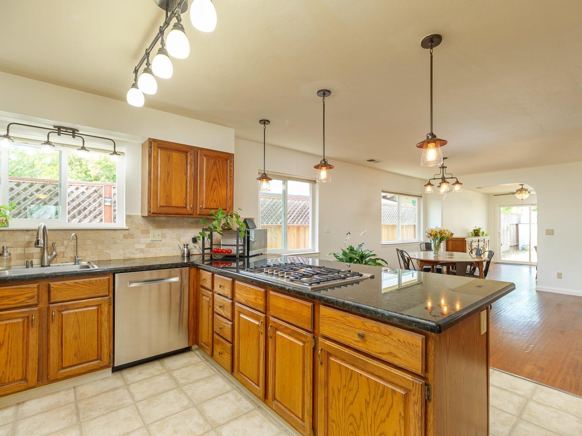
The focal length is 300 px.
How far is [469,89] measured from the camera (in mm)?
2491

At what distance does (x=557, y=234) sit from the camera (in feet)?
17.2

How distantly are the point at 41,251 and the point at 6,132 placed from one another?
1.04 metres

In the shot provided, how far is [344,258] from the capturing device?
12.9 ft

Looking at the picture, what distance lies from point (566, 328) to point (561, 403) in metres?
2.01

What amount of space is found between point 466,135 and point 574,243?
349 cm

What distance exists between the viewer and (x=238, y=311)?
221 centimetres

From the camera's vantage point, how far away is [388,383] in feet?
3.99

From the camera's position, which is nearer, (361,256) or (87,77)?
(87,77)

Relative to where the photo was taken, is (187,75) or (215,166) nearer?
(187,75)

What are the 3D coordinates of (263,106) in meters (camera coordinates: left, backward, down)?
(0.27, -3.00, -1.12)

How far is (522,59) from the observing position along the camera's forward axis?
2.04m

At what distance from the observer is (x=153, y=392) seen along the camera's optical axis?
2290 mm

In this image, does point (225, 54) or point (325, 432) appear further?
point (225, 54)

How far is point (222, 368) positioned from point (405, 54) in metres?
2.86

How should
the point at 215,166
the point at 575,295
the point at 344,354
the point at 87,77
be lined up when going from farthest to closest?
1. the point at 575,295
2. the point at 215,166
3. the point at 87,77
4. the point at 344,354

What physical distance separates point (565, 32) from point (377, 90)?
4.05 feet

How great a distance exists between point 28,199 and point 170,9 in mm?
2291

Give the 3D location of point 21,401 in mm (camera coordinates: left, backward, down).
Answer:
(1914, -2216, 1310)

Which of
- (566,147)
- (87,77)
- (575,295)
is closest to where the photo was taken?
(87,77)

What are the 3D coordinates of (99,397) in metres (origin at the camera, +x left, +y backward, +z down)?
(1.40, -2.24, 1.32)

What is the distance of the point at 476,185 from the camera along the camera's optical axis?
631 cm

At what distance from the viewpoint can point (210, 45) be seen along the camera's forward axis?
6.58 ft
